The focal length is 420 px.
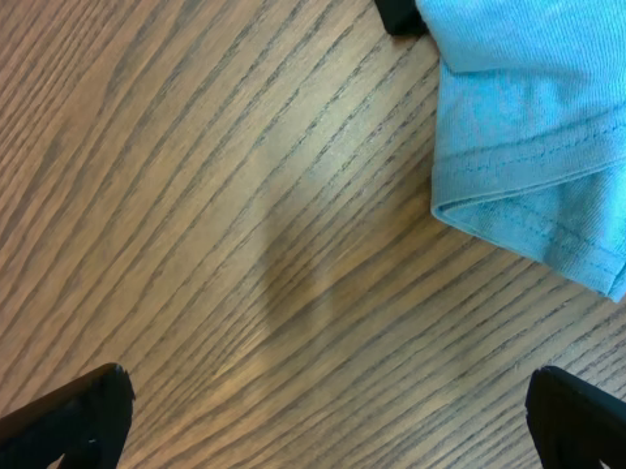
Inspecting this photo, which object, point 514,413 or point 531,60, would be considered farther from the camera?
point 514,413

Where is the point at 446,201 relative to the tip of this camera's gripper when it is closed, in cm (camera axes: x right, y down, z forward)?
(4.3, -4.6, 4.9)

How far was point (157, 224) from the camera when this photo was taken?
0.586 feet

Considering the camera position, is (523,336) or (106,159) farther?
(106,159)

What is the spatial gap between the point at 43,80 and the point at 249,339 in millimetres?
137

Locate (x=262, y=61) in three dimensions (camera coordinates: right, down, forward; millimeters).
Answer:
(-18, -64, 157)

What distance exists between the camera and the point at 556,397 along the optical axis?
0.082 metres

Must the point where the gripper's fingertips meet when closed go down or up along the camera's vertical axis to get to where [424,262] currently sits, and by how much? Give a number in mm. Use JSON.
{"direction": "up", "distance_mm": 24}

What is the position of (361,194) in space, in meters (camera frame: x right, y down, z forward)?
(0.019, -0.015, 0.159)

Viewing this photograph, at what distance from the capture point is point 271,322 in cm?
17.7

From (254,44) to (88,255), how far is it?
4.55 inches

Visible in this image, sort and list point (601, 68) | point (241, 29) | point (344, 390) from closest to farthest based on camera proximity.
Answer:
1. point (601, 68)
2. point (241, 29)
3. point (344, 390)

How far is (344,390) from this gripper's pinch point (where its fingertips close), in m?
0.088

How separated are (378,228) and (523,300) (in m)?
0.060

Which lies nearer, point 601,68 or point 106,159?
point 601,68

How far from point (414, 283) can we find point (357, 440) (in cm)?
7.4

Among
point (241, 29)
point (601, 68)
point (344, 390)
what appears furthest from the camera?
point (344, 390)

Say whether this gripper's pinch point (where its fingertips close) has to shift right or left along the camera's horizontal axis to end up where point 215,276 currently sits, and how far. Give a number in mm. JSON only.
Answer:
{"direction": "left", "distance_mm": 44}

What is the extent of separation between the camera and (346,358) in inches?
6.83

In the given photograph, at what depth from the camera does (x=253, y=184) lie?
0.167 metres

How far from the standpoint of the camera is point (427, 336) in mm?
165

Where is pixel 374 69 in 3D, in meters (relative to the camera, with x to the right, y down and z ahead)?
(0.022, -0.059, 0.149)

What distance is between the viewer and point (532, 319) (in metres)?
0.155

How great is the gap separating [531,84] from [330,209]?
8.0cm

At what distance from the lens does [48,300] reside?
0.198m

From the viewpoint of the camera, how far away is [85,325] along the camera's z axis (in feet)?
0.644

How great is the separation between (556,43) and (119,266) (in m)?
0.182
